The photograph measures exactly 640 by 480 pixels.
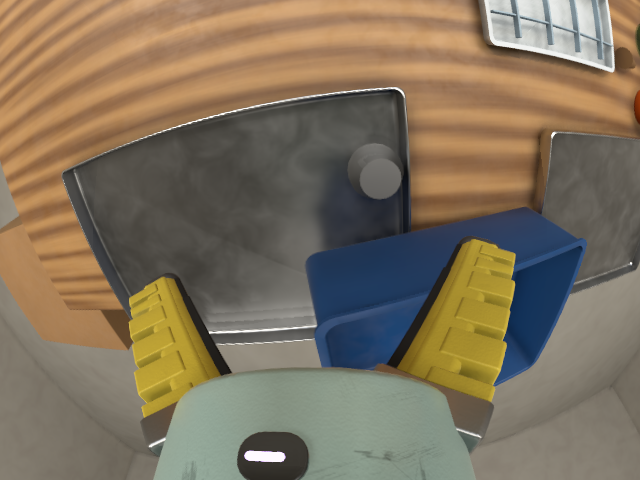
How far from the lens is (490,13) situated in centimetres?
23.8

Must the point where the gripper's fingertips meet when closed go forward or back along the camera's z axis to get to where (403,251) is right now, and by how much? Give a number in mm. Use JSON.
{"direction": "forward", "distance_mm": 218}

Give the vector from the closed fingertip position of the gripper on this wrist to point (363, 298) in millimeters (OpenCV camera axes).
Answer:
(44, 38, 159)

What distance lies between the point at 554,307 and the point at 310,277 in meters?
0.397

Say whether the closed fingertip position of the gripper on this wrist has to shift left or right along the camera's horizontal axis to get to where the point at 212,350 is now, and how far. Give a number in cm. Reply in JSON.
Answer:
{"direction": "left", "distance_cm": 2.9}

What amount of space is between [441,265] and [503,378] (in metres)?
0.317

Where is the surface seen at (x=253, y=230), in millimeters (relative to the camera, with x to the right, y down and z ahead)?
(-96, -14, 410)

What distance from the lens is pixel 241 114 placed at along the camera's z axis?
329 mm

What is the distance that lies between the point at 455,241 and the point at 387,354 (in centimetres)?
26.0

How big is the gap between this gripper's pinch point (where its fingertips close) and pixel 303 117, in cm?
27.7

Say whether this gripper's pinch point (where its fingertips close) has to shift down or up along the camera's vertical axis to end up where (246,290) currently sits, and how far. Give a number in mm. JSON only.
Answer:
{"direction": "down", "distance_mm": 65}

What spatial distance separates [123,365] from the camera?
190.9cm

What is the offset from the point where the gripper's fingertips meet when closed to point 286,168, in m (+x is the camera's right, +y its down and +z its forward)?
(-0.042, -0.112, 0.249)

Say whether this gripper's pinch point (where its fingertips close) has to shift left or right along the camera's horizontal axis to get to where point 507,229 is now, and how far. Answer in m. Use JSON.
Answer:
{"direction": "right", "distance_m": 0.257}

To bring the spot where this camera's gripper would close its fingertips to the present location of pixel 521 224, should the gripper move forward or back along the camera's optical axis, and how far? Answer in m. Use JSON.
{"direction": "forward", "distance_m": 0.225}

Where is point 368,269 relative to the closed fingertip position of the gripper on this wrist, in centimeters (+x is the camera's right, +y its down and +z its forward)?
(5.5, 1.3, 19.8)

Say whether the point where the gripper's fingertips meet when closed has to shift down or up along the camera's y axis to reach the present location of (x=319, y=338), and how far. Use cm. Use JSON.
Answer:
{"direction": "down", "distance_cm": 7.3}

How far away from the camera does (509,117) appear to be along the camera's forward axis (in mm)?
326

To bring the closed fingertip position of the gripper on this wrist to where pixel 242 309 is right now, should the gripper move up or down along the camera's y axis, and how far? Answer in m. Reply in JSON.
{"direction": "down", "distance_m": 0.103}

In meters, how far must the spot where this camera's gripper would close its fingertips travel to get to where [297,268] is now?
0.329
